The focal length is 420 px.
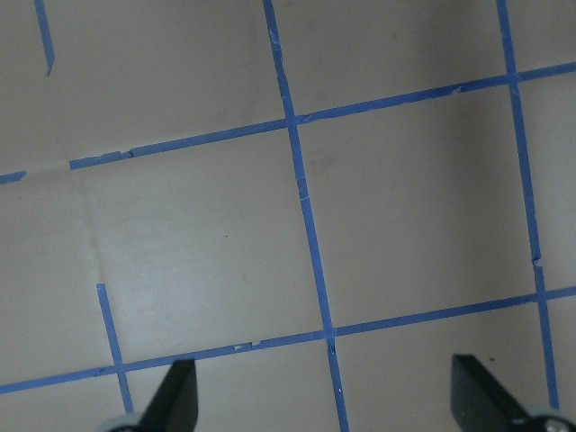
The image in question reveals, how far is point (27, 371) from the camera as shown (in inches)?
19.09

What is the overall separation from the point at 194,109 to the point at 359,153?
0.185 meters

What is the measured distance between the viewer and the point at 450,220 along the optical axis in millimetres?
455

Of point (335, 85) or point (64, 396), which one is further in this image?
point (64, 396)

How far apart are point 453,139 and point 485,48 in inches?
3.90

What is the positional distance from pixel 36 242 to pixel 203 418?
0.278 metres

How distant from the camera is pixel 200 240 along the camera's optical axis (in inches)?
18.31

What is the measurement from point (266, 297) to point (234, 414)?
0.145 meters

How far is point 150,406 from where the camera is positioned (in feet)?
0.376

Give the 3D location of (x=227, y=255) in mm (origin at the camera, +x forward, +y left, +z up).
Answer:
(466, 74, -47)

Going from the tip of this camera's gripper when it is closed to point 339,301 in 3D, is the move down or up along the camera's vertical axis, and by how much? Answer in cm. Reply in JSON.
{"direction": "down", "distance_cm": 3.9}

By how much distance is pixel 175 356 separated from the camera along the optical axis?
0.479 meters

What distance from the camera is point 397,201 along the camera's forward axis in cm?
45.5

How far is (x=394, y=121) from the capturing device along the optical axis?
446 millimetres

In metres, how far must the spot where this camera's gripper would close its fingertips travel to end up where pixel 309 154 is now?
0.318

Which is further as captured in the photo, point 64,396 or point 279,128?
point 64,396

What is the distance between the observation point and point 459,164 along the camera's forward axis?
44.9 cm

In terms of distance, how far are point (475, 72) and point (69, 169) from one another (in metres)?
0.452

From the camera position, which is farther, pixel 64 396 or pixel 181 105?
pixel 64 396

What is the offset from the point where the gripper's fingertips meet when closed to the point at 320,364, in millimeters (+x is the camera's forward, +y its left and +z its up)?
(316, -21, -113)

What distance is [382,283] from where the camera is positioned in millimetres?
464

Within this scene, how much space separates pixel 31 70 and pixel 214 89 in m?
0.203

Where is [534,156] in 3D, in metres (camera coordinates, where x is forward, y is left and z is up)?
(0.445, -0.258, 0.061)

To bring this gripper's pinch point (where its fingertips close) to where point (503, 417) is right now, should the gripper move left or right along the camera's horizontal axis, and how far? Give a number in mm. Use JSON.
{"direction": "right", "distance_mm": 45}

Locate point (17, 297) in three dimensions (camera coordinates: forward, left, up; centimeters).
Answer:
(47.6, 31.7, -9.7)
